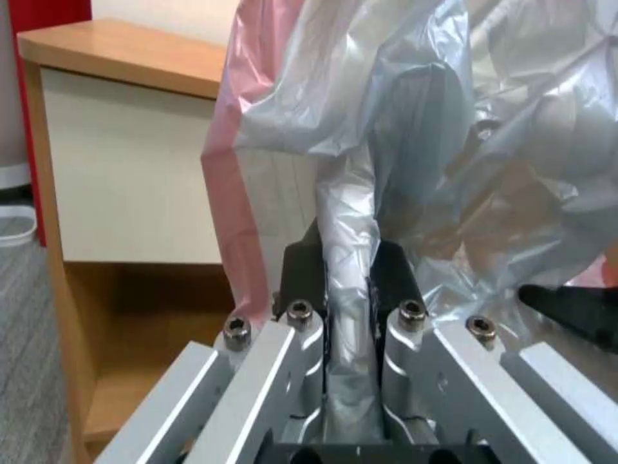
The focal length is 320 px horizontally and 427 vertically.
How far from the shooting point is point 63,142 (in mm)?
280

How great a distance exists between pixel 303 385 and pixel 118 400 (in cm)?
47.5

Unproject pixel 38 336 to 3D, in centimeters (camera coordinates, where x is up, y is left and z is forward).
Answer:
(-14.4, 51.0, 58.2)

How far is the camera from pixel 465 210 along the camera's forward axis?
0.147 metres

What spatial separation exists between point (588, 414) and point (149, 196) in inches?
13.55

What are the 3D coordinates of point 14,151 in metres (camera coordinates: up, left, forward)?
(0.155, 0.753, 0.791)

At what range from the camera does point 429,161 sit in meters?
0.126

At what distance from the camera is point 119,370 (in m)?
0.486

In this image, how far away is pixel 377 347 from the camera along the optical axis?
0.322 feet

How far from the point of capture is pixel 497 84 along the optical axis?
0.404ft

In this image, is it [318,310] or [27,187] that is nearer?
[318,310]

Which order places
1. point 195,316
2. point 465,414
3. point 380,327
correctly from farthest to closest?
point 195,316, point 380,327, point 465,414

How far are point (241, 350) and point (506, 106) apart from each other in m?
0.122

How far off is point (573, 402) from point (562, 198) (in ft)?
0.336

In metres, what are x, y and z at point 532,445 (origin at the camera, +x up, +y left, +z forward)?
(-0.028, -0.039, 0.056)

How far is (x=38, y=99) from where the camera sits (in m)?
0.265

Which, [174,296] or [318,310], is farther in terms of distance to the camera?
[174,296]

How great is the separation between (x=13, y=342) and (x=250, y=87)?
0.694 m

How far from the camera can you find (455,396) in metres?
0.075

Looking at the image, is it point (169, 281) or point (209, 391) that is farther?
point (169, 281)

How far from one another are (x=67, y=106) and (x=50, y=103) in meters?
0.012

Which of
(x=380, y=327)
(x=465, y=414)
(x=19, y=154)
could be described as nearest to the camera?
(x=465, y=414)

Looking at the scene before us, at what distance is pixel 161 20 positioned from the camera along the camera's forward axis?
558 millimetres
